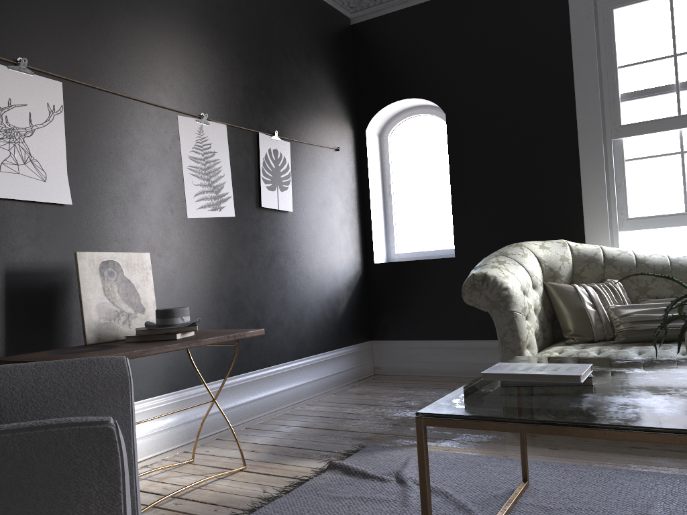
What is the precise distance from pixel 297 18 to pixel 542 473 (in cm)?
410

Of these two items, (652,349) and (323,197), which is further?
(323,197)

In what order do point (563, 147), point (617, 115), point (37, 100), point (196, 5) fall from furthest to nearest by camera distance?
point (563, 147) > point (617, 115) > point (196, 5) > point (37, 100)

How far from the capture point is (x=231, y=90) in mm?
4270

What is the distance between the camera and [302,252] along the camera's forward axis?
4920 millimetres

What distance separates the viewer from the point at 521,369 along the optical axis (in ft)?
6.33

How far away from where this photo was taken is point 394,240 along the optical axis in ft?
19.8

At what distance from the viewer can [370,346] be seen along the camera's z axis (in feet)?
19.1

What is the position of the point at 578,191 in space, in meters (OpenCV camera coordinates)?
(1.92, -0.64, 4.86)

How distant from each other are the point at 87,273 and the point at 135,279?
10.9 inches

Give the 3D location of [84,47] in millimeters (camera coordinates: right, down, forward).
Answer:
(-1410, -1208, 3234)

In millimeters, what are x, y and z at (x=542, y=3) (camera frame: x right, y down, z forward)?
(1665, -2225, 4980)

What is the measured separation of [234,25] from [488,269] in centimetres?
254

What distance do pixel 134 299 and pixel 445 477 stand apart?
1762 millimetres

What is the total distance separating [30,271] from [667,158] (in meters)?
4.38

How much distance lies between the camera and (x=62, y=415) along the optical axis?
131 cm

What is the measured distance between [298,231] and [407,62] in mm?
2034

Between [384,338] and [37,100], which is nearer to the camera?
[37,100]

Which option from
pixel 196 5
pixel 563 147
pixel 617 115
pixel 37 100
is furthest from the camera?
pixel 563 147

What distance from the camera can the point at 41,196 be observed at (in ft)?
9.64

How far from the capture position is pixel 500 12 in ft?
16.9

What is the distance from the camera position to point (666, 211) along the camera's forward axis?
452 centimetres

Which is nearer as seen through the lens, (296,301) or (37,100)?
(37,100)
